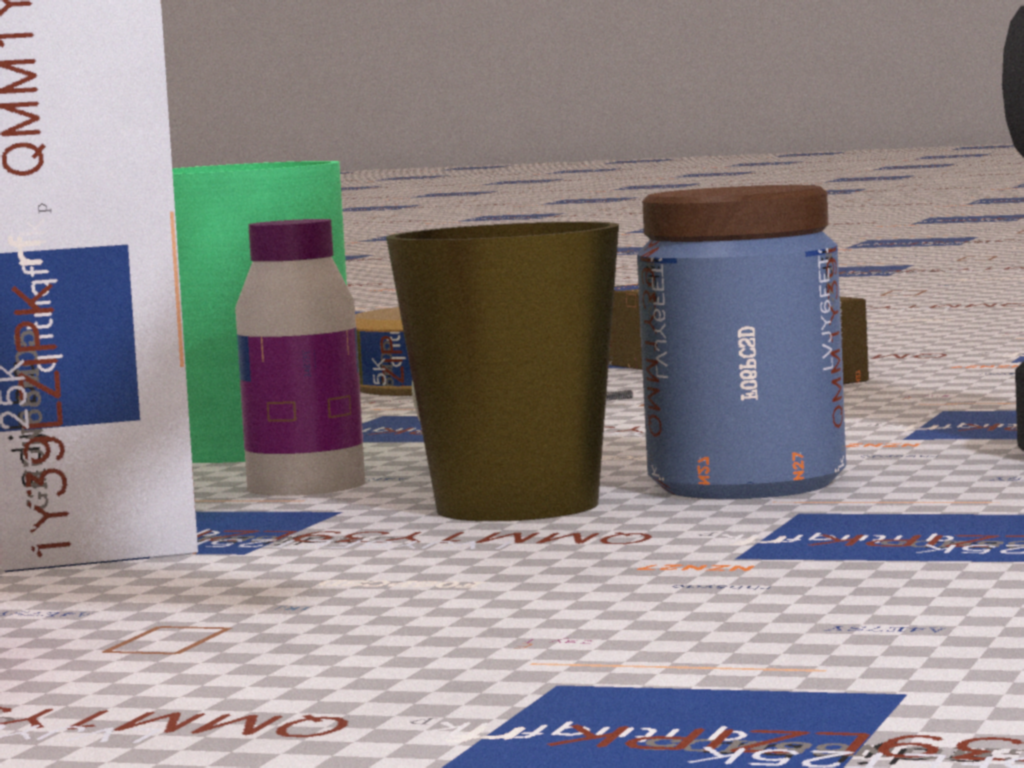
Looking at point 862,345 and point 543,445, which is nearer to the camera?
point 543,445

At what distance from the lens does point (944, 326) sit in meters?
1.462

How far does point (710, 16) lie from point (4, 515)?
124.64 inches

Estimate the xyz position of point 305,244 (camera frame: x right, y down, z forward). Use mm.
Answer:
(-73, -50, 997)

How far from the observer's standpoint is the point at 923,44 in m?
3.860

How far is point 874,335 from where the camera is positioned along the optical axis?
143.6cm

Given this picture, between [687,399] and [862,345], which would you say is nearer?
[687,399]

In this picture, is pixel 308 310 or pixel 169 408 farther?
pixel 308 310

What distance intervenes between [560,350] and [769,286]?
0.242 feet

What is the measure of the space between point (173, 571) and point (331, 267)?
0.594 feet

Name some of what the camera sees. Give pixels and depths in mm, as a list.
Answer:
- bottle [298, 364]: 994 mm

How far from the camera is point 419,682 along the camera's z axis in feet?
2.250

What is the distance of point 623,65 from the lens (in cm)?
400.7

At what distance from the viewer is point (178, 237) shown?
1.088 meters

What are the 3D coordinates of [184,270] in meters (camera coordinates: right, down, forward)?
(-0.127, -0.044, 1.088)

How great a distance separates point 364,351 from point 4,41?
0.451 m

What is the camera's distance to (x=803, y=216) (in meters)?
0.931

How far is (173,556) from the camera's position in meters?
0.886
